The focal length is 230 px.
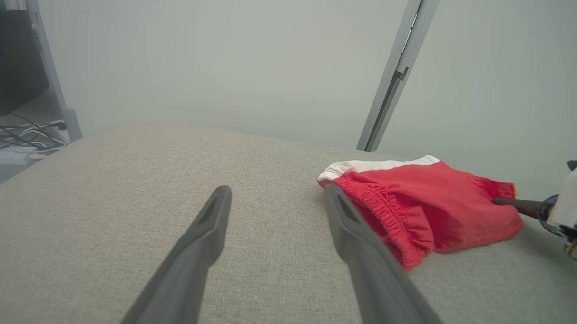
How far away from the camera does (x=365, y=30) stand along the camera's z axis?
1.988ft

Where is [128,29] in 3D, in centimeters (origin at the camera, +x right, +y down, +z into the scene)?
(-41.9, -34.8, 60.3)

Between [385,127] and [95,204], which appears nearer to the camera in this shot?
[95,204]

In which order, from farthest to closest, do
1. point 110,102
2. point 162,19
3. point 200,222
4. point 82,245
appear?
point 110,102
point 162,19
point 82,245
point 200,222

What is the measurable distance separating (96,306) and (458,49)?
84.6 centimetres

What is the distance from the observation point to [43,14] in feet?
1.892

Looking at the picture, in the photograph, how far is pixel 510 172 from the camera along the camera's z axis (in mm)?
779

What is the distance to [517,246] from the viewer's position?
0.266 m

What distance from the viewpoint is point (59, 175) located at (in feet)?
0.856

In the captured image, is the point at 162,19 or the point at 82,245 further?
the point at 162,19

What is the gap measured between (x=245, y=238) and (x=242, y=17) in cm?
58.0

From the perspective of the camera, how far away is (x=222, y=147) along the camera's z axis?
37.5 cm

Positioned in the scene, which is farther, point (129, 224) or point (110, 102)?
point (110, 102)

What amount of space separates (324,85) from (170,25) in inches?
17.00

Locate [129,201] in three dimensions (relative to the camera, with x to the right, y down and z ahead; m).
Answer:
(-0.169, 0.042, 0.238)

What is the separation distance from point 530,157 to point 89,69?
139.4 centimetres

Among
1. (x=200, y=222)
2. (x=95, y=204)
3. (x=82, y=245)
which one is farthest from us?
(x=95, y=204)

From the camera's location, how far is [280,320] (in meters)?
0.159

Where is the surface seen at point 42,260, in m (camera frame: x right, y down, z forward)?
(-0.201, 0.080, 0.171)

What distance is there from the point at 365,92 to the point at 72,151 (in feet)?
2.175

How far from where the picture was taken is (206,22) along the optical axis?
1.962ft

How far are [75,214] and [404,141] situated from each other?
2.608 feet

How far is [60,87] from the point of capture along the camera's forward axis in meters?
0.677
